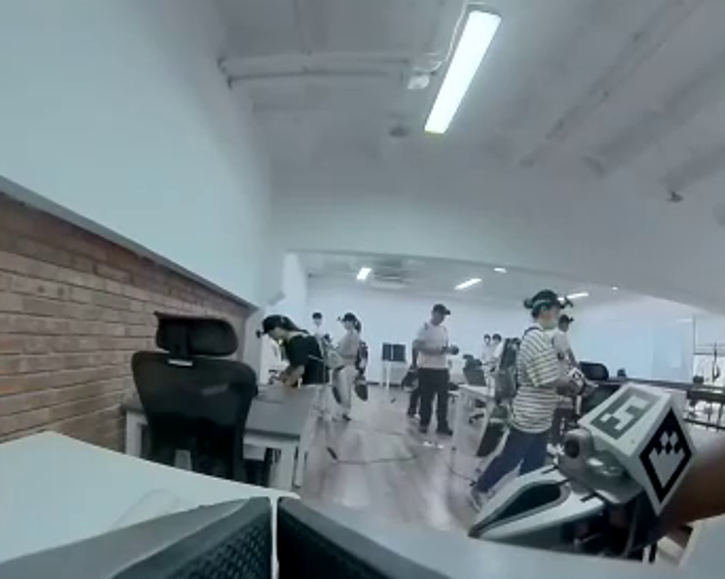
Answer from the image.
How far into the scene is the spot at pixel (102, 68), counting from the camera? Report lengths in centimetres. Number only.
74.5
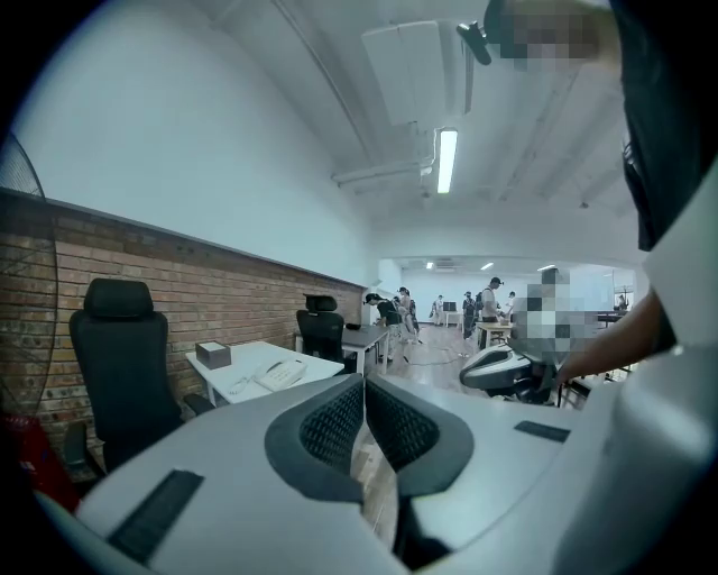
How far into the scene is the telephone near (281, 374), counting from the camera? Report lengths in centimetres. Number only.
66.9
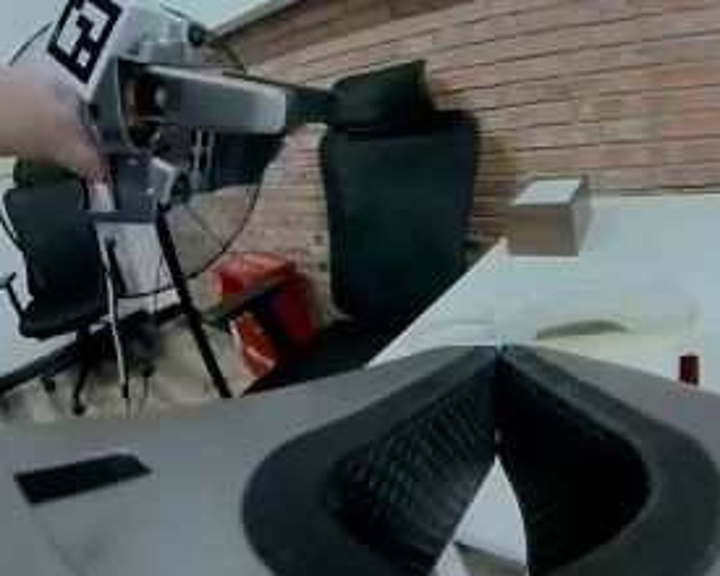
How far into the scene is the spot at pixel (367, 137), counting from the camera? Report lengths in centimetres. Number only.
105.6
